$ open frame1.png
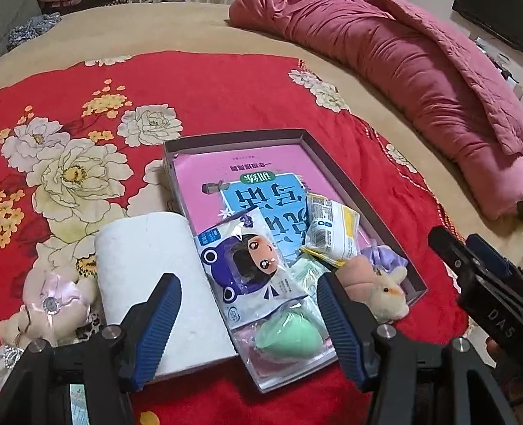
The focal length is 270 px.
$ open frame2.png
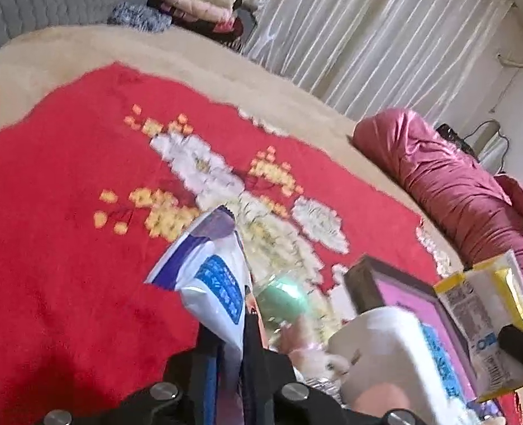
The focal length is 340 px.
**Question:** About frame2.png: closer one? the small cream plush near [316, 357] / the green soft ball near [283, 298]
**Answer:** small cream plush

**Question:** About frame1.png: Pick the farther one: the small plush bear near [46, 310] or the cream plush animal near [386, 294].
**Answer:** cream plush animal

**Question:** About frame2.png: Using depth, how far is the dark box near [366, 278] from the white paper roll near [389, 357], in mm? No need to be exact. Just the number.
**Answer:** 177

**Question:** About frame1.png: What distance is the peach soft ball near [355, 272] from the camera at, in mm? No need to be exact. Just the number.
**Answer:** 232

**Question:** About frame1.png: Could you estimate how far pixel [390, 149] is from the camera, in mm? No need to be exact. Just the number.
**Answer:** 500

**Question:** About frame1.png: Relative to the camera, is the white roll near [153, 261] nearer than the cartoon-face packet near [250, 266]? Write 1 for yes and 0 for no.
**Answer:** 1

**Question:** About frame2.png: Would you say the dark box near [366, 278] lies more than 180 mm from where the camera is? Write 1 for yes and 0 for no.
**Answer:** 1

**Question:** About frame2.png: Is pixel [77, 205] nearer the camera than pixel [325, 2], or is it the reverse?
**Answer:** pixel [77, 205]

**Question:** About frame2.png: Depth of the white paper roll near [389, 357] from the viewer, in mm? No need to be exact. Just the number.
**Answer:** 246

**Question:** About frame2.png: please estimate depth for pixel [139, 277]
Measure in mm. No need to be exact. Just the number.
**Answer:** 258

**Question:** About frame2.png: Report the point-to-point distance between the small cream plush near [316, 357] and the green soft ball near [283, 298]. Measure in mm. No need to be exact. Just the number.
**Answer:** 83

